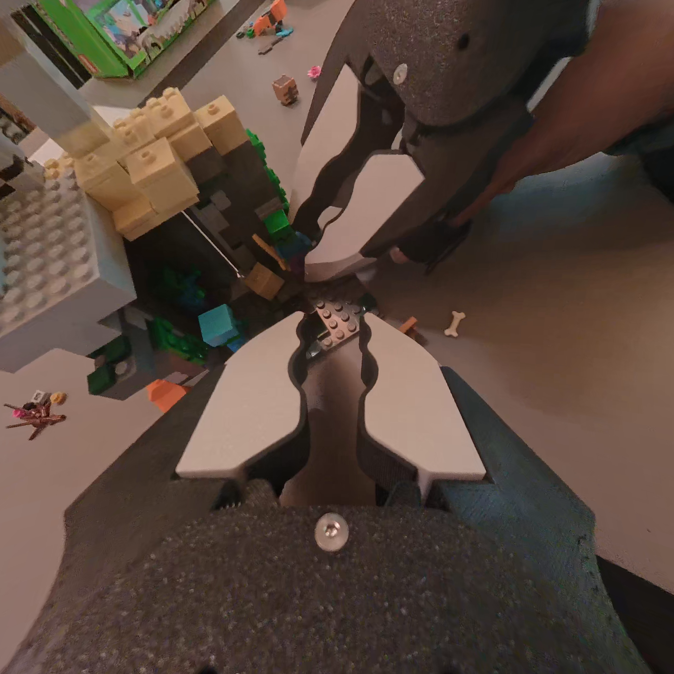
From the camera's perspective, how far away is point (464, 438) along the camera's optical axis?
7.0 centimetres

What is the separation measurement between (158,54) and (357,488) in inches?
21.95

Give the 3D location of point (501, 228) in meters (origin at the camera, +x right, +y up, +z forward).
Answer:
(0.099, 0.066, 0.171)

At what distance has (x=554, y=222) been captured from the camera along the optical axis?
0.16 meters

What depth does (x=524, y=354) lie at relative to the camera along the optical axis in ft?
0.47

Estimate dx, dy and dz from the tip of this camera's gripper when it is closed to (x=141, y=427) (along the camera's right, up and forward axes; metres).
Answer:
(-0.118, -0.065, 0.029)

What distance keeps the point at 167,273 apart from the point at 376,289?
11.1 centimetres

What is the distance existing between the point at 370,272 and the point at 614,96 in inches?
4.71

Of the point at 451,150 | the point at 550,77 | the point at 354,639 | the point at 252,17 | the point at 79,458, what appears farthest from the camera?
the point at 252,17

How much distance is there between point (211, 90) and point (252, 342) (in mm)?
353

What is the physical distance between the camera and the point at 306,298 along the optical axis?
175mm

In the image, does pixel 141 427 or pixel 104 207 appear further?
pixel 141 427

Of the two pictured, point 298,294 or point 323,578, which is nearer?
point 323,578

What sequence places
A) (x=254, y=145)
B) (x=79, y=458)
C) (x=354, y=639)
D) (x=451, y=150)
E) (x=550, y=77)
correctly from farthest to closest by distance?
(x=79, y=458) > (x=550, y=77) > (x=254, y=145) > (x=451, y=150) > (x=354, y=639)

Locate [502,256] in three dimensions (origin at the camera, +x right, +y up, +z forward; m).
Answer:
(0.096, 0.046, 0.164)

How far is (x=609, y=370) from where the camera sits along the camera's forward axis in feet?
0.43

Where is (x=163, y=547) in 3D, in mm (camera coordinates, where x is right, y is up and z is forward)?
(-28, -35, 47)

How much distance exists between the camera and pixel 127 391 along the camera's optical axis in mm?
107

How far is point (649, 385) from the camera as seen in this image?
0.13m

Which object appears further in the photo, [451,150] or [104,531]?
[451,150]

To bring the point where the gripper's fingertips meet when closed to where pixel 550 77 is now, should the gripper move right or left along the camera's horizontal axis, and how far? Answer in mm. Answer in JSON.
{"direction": "right", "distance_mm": 109}

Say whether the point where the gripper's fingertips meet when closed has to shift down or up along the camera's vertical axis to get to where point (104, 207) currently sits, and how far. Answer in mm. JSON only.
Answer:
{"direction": "up", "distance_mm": 39}

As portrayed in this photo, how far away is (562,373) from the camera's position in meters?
0.14

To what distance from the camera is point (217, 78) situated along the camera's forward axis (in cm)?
31.3

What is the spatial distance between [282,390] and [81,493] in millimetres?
164

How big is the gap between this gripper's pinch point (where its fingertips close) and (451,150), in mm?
82

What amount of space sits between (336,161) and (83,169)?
3.93 inches
